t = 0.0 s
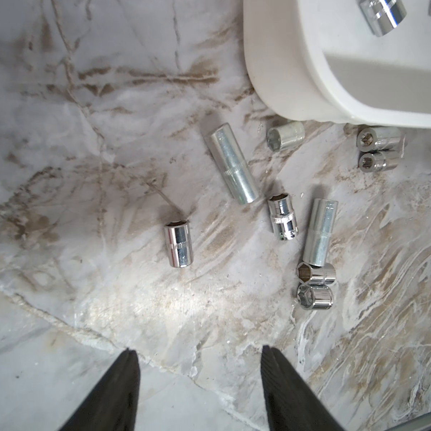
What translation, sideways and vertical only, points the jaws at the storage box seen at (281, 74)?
0.038 m right and 0.096 m up, roughly.
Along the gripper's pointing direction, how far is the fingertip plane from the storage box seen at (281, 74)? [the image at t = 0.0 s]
The storage box seen at (281, 74): 0.072 m.
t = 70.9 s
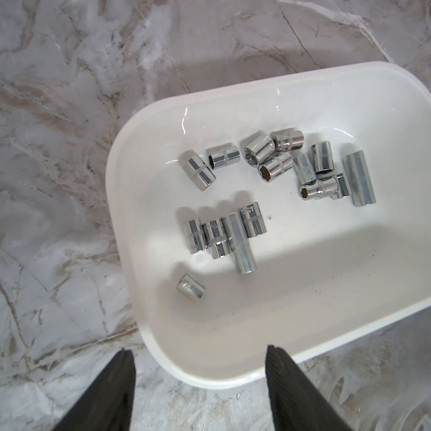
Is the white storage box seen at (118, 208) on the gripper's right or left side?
It's left for the white storage box seen at (118, 208).
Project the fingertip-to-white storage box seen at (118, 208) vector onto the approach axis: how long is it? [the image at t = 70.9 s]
Roughly 0.063 m.
